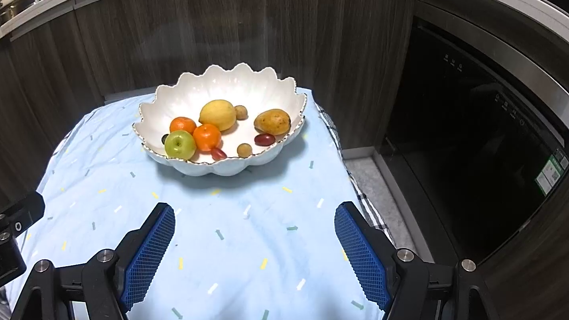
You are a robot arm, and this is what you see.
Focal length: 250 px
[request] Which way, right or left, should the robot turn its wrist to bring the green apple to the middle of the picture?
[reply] Left
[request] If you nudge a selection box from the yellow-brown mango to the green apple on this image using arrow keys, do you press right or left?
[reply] Left
